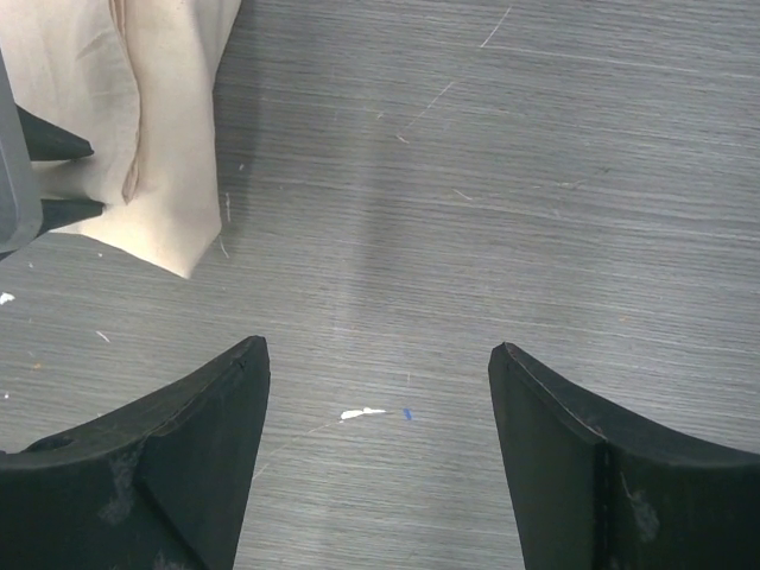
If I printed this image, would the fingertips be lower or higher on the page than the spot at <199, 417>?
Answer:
higher
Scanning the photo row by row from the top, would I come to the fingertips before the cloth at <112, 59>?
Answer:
no
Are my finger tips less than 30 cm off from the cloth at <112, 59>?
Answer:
yes
